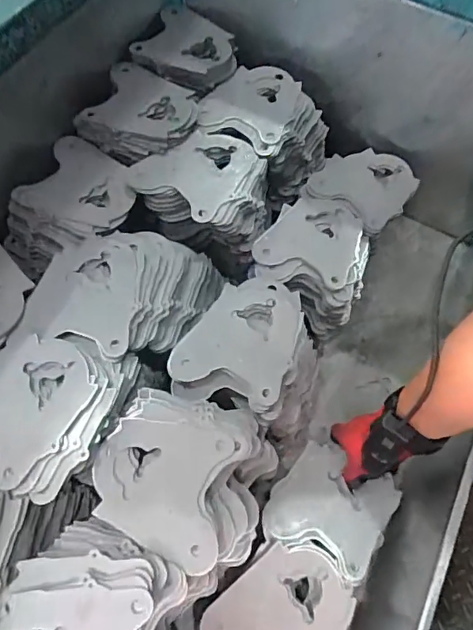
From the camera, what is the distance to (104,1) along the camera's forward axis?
26.40 inches

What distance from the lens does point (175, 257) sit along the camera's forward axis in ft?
1.976

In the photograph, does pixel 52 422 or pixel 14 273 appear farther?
pixel 14 273

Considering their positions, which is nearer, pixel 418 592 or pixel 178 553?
pixel 178 553

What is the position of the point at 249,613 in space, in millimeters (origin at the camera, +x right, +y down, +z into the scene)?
(14, 333, 553)

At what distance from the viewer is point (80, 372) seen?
0.518 meters

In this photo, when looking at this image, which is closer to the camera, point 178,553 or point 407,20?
point 178,553

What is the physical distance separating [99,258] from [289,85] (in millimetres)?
410

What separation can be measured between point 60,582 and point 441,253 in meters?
0.809

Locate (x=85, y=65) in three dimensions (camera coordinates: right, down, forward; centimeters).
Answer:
(-24.4, -40.5, 74.0)

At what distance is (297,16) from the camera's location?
0.750m

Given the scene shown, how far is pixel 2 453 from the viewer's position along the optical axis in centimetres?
48.3

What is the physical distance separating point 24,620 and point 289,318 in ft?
1.301

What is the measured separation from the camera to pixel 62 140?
28.80 inches

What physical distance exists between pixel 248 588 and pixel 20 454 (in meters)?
0.296

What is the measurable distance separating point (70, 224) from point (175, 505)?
38.4 cm

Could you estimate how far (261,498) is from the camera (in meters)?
0.658

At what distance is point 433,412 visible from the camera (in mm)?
453

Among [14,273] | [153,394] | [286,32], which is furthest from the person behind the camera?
[286,32]

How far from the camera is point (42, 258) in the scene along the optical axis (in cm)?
66.7

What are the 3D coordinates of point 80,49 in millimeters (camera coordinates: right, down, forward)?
(-248, -421, 722)

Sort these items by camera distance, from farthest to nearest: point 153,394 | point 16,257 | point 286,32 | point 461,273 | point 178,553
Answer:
1. point 461,273
2. point 286,32
3. point 16,257
4. point 153,394
5. point 178,553

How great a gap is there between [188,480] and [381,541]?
0.271 m
